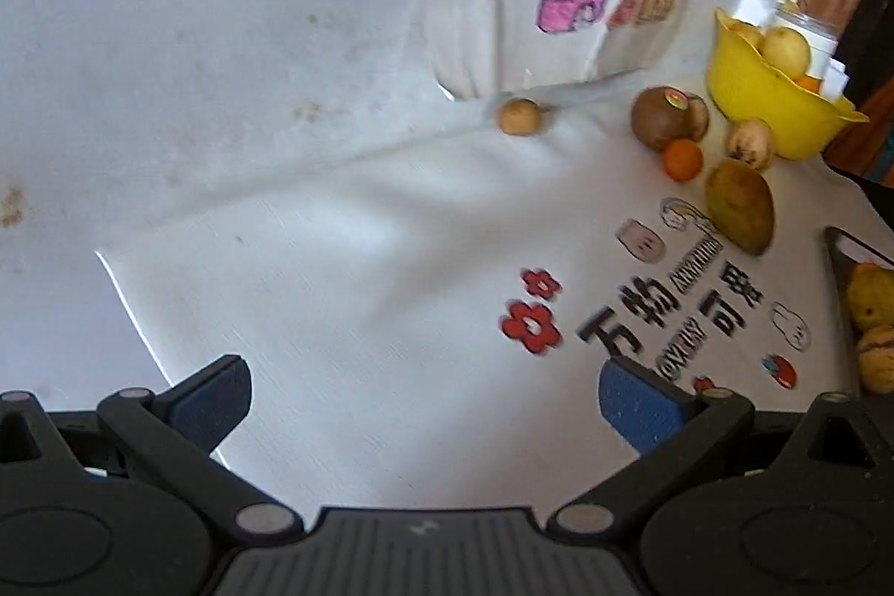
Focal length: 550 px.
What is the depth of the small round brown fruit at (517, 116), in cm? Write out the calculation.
Actual size ≈ 3.2 cm
Opposite edges: (496, 115), (542, 119)
Apparent size = √((542 - 496)² + (119 - 115)²) = 46 px
Distance from the camera = focal length · actual size / apparent size = 550 · 3.2 / 46 = 38.3 cm
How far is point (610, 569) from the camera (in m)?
0.05
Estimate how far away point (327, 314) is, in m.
0.22
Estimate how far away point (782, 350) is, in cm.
29.5
